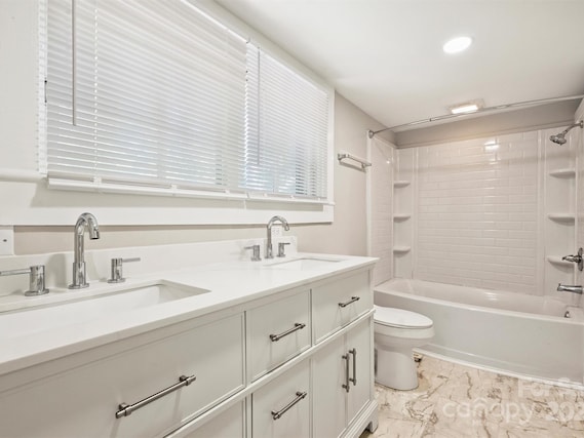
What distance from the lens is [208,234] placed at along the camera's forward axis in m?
1.49

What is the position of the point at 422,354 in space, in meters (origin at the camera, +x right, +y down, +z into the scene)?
(1.16, 1.21, 2.58)

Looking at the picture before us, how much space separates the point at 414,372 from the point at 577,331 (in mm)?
1192

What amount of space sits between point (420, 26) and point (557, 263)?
2.57 metres

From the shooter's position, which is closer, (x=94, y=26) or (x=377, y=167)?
(x=94, y=26)

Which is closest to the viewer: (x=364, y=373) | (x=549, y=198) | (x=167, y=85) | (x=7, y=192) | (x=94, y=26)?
(x=7, y=192)

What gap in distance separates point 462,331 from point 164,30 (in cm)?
290

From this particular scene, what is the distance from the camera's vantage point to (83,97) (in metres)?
1.05

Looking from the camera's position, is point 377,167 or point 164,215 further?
point 377,167

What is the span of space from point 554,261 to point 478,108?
1.61 metres

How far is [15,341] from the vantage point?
0.52 metres

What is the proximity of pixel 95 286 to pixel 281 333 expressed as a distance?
0.64m

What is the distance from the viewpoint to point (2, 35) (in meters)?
0.90

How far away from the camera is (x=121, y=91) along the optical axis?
1155 millimetres

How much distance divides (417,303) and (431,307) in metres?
0.12

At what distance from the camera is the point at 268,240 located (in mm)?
1738

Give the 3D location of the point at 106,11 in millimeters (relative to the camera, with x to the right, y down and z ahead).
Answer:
(-702, -785, 1115)

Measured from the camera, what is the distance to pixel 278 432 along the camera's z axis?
3.29 feet

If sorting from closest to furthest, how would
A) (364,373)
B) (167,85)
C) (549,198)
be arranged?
1. (167,85)
2. (364,373)
3. (549,198)

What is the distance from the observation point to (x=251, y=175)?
1.69 meters

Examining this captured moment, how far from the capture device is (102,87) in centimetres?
110

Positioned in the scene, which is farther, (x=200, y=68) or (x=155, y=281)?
(x=200, y=68)

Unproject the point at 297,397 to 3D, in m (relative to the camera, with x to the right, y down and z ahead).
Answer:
(0.02, 0.67, 1.09)
